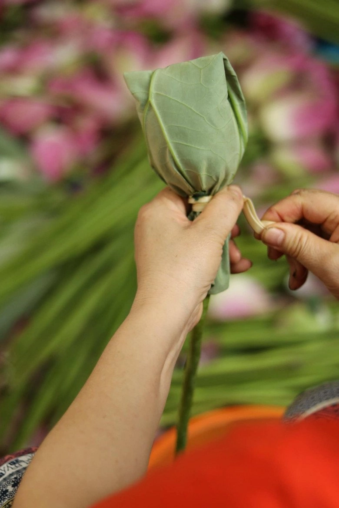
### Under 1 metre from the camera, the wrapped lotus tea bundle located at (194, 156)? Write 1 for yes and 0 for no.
1

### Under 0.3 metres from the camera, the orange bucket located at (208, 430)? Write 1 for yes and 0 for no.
0

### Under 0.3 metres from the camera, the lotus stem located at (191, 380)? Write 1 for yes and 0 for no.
0

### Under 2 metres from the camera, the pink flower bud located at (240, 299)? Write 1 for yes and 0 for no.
1

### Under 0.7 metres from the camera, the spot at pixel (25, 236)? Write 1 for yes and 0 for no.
0

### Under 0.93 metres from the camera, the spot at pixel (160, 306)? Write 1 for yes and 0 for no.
1

